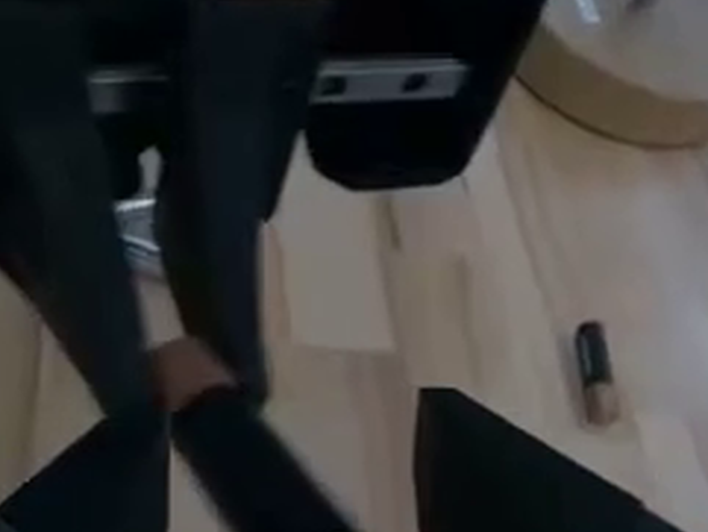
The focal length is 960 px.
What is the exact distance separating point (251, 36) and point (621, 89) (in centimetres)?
34.2

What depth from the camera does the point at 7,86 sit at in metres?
0.157

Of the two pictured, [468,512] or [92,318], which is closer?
[468,512]

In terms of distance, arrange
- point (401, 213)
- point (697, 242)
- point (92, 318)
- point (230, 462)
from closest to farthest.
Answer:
point (230, 462) < point (92, 318) < point (401, 213) < point (697, 242)

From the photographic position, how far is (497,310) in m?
0.407

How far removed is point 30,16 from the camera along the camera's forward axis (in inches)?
6.33

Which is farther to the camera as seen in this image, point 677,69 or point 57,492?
point 677,69

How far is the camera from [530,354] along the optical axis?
39.8cm

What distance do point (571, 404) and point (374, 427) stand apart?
8.6 cm

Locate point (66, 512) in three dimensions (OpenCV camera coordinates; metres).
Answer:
(-0.022, 0.019, 0.072)

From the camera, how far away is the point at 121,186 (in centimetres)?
22.0

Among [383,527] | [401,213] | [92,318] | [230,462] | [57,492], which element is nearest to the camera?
[57,492]

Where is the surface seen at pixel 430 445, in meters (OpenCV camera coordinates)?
(0.007, 0.018, 0.097)

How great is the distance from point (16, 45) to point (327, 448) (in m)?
0.212

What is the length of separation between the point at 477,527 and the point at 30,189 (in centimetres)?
10.1

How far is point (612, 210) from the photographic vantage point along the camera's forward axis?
471 millimetres

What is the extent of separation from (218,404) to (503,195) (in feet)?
1.088

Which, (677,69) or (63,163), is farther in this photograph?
(677,69)

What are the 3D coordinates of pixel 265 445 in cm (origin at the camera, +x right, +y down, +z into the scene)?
(-1.2, 2.4, 12.8)

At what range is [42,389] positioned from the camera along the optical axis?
31.1 cm

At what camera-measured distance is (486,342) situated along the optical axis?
0.394 m

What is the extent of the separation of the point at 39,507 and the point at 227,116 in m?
0.111

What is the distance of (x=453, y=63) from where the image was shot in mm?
223
